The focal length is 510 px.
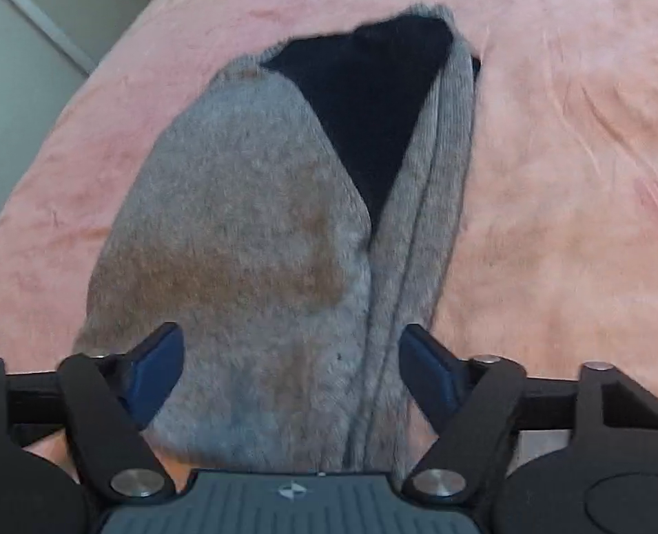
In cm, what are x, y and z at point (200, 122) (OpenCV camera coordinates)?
(-7.8, -8.8, 29.9)

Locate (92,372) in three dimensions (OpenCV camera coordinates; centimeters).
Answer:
(-4.2, 2.0, 8.4)

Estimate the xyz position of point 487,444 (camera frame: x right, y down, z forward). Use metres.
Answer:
(0.023, 0.026, 0.070)

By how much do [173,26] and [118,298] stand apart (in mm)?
479

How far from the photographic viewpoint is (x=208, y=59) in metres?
0.466

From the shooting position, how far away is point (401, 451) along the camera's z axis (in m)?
0.170

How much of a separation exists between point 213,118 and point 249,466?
204 mm

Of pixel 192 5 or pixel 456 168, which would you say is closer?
pixel 456 168

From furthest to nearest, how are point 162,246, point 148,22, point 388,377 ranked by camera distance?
point 148,22, point 162,246, point 388,377

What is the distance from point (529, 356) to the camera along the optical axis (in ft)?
0.543

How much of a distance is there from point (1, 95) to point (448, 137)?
3.079 feet

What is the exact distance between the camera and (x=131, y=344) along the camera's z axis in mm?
259

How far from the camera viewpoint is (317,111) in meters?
0.253

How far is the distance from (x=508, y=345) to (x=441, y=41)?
155mm

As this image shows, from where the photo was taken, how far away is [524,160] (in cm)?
20.8

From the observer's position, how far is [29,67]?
85.2 centimetres

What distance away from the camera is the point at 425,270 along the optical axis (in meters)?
0.203

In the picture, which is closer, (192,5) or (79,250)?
(79,250)

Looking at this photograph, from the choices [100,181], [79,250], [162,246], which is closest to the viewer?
[162,246]

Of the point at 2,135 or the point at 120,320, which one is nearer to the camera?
the point at 120,320

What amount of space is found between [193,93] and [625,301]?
0.400 metres

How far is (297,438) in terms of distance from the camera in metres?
0.174

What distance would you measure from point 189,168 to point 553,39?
0.698 ft
